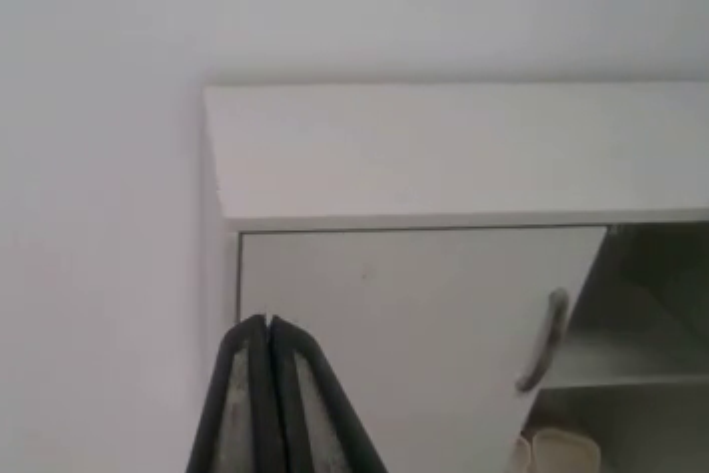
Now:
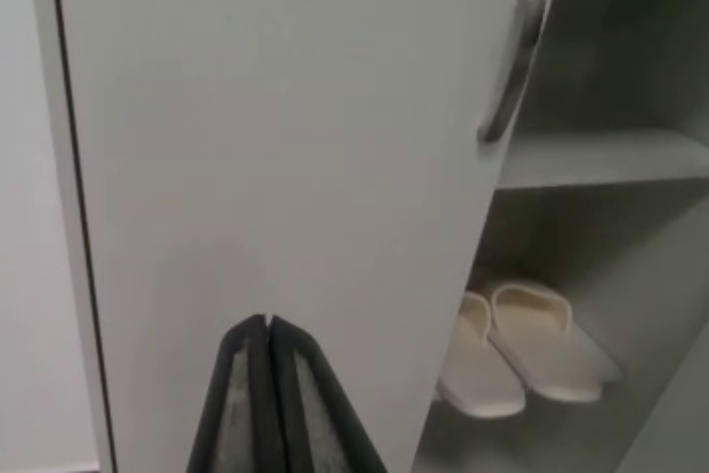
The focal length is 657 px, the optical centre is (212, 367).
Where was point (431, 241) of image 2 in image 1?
[485, 454]
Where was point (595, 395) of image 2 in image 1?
out of view
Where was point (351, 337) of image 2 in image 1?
out of view
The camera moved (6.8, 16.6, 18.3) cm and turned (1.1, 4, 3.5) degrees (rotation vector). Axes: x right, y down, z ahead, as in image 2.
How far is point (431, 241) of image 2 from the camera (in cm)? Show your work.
Match in image 1: (485, 454)
Lens distortion: small
Without the rotation = (485, 454) rotated by (-1.1, -4, -3.5) degrees = (438, 449)
Shift in y = 449 - 241 = 208 px
Pixels from centre = 449 - 367 = 82 px
Depth = (focal length * move down - pixels from centre * move ahead) / shift = (657 * 16.6 - 82 * 18.3) / 208 = (10906.2 - 1500.6) / 208 = 9405.6 / 208 = 45.2 cm
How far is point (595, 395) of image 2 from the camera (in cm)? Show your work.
Match in image 1: out of view, so can't triangulate
Depth by eye ~ 64.5 cm
